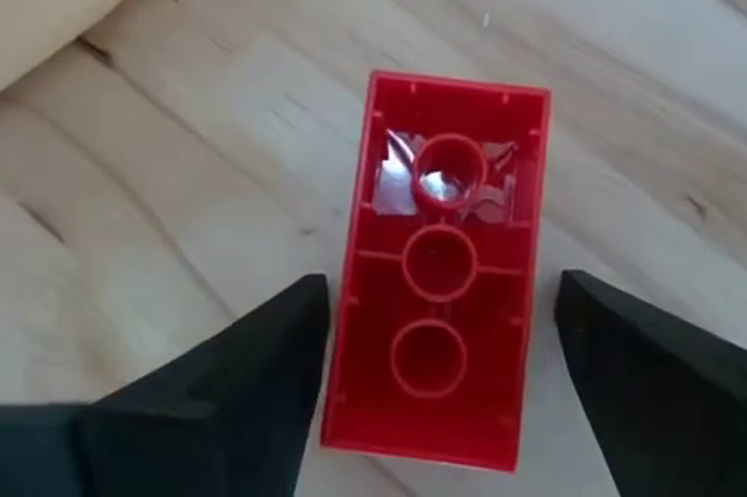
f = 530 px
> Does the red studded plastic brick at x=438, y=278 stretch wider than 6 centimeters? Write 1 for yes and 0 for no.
0
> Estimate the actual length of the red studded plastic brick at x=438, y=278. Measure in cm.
6.3 centimeters.
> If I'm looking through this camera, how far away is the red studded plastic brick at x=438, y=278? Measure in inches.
3.7 inches.
